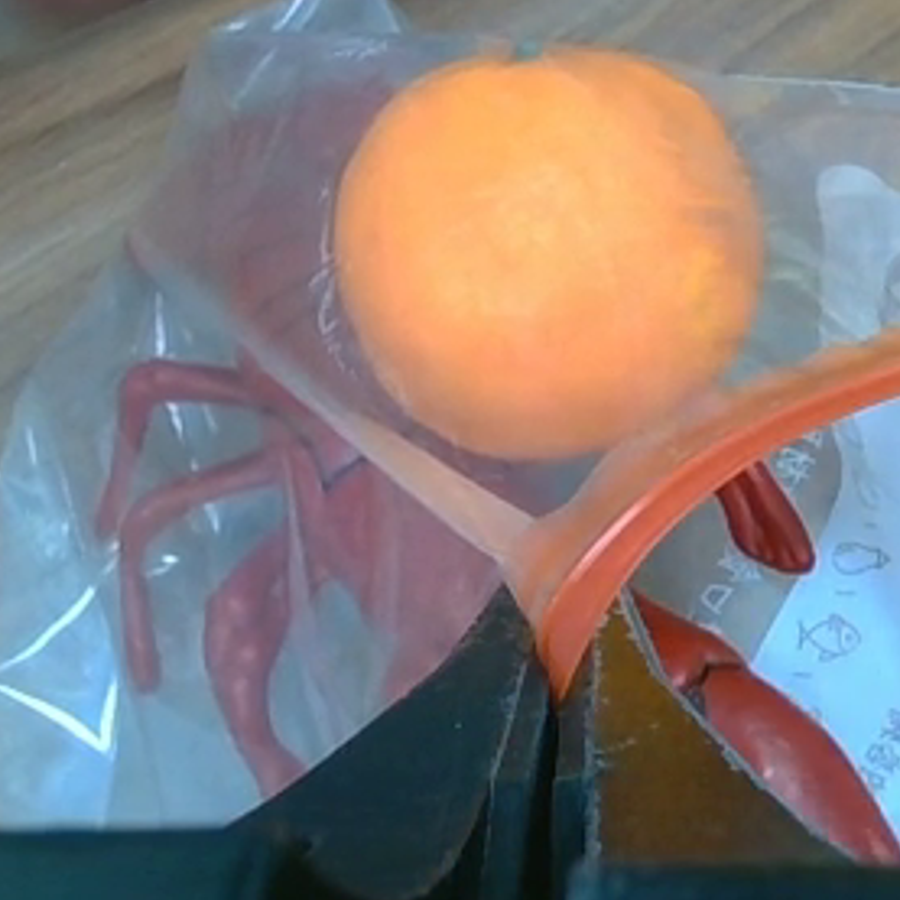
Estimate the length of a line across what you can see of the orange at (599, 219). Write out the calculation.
Physical size ≈ 7.2 cm
Endpoints: (359, 340), (737, 151)
Size in the image = sqrt((737 - 359)^2 + (340 - 151)^2) = 423 px
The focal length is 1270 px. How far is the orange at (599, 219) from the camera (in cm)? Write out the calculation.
Depth = focal length * physical size / size in the image = 1270 * 7.2 / 423 = 21.6 cm
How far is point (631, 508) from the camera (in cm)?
12.5
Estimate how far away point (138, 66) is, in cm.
35.6
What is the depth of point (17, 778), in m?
0.314
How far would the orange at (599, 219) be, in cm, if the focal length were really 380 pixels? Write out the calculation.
Depth = focal length * physical size / size in the image = 380 * 7.2 / 423 = 6.5 cm
